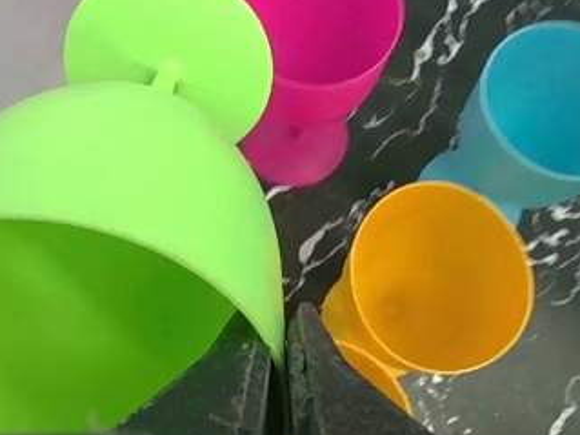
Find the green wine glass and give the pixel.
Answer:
(50,259)

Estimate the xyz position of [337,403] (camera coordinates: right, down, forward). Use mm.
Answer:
(6, 24, 90)

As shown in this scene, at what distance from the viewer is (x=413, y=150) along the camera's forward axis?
500mm

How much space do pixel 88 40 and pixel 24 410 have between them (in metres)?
0.137

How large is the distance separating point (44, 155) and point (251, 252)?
1.59 inches

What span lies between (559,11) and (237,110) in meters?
0.377

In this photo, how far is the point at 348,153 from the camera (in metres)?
0.497

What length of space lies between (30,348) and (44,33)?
30.0cm

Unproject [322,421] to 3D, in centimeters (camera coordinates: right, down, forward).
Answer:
(0.4, 2.4, 8.3)

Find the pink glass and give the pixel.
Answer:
(322, 26)

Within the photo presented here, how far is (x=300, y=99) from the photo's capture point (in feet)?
1.119

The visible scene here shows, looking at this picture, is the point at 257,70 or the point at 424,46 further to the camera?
the point at 424,46

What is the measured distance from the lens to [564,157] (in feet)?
1.295

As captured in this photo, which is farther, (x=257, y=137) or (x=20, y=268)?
(x=257, y=137)

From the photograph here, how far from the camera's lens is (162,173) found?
0.129 meters

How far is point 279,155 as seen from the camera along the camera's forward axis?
19.18 inches

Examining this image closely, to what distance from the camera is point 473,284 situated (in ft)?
1.160

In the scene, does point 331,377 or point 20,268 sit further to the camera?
point 20,268

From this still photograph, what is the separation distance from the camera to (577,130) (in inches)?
15.13
